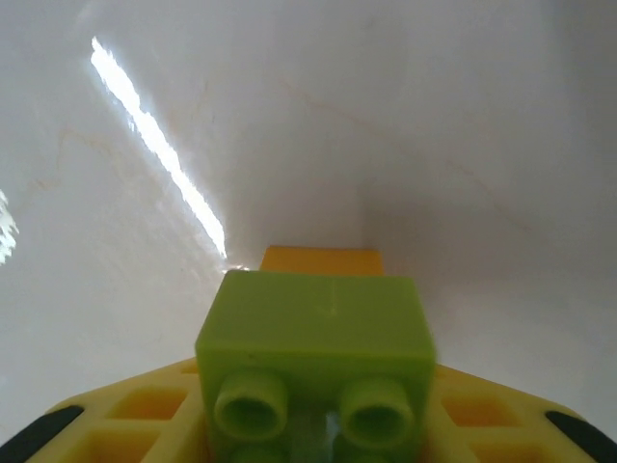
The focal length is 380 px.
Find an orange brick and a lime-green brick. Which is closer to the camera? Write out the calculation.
Orange brick: pixel (323, 258), depth ≈ 10.2 cm
Lime-green brick: pixel (318, 333), depth ≈ 5.8 cm
Compare the depths: 5.8 < 10.2
Closer: lime-green brick
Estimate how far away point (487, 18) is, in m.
0.080
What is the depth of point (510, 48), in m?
0.082
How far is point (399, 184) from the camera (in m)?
0.097
